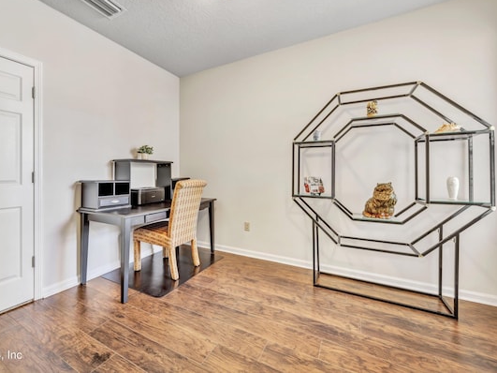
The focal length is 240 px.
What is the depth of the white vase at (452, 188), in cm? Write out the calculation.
Edges: (453, 176), (453, 200)
True span ≈ 18.9 cm
Apparent span = 200 - 176 = 24 px
Depth = focal length × true span / apparent span = 240 × 18.9 / 24 = 189.0 cm
